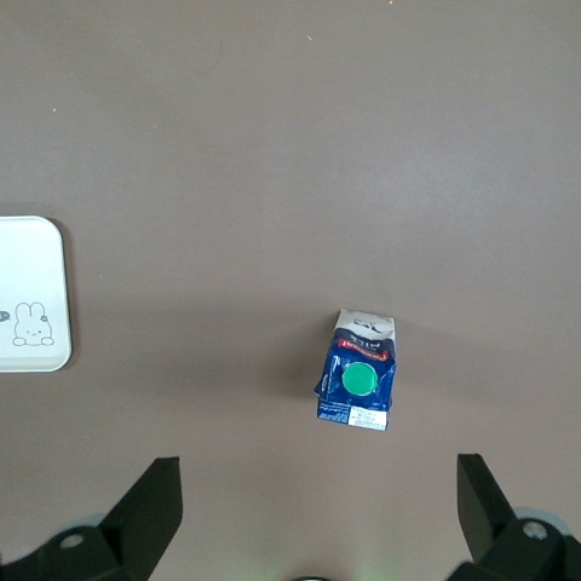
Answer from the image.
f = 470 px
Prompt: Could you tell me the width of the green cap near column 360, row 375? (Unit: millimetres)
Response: 35mm

